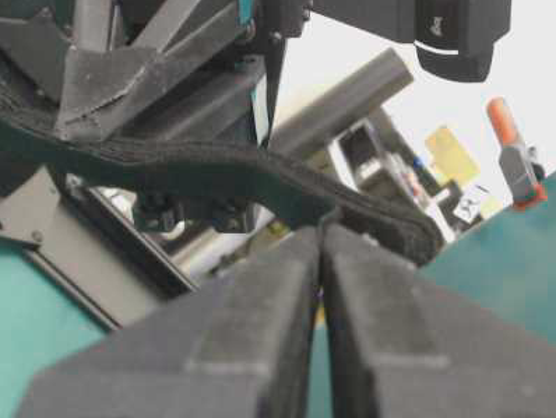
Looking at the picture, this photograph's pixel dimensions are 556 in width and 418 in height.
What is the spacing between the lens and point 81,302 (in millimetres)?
686

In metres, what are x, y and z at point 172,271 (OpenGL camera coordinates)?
(-0.100, -0.060, -0.862)

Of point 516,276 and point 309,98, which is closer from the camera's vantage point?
point 516,276

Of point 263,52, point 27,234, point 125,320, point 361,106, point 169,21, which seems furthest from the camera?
point 361,106

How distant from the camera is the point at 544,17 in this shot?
3.440 metres

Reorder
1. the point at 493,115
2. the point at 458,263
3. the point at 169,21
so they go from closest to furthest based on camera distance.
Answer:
the point at 169,21 < the point at 458,263 < the point at 493,115

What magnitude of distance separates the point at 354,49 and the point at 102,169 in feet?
10.304

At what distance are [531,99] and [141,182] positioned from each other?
3473 millimetres

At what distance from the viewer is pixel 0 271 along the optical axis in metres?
0.624

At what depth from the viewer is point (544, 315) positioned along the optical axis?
701 mm

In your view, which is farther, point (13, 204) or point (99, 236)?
point (99, 236)

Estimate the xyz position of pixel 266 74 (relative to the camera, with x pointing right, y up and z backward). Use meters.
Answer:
(-0.004, 0.042, -0.287)

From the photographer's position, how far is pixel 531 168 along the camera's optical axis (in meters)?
0.868

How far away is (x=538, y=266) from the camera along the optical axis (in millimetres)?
755

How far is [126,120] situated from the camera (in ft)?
0.679

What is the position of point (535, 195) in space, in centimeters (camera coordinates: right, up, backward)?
(24.0, 1.3, -83.4)

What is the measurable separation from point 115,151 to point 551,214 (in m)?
0.665

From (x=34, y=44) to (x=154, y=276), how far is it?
0.296 meters

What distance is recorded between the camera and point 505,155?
893 millimetres

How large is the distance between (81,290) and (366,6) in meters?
0.436

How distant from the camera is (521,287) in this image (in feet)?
2.460

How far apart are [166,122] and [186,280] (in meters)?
0.654

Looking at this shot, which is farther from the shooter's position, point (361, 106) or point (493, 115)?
point (361, 106)
